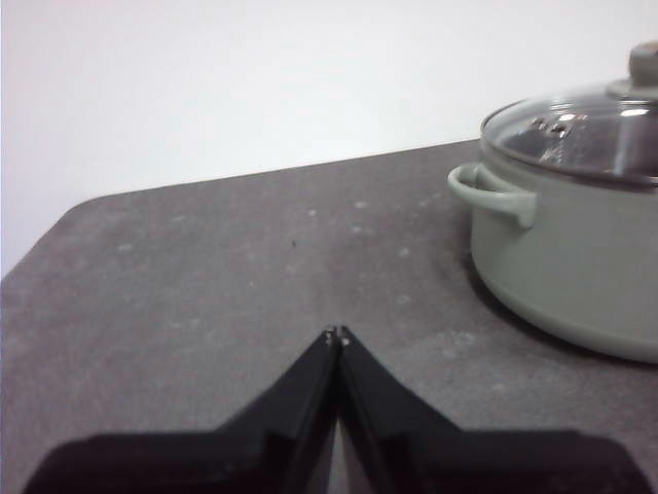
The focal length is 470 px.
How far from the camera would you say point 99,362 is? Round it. 39 centimeters.
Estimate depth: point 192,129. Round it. 76 centimeters.
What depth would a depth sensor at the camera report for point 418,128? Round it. 80 centimeters.
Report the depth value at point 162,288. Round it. 49 centimeters.
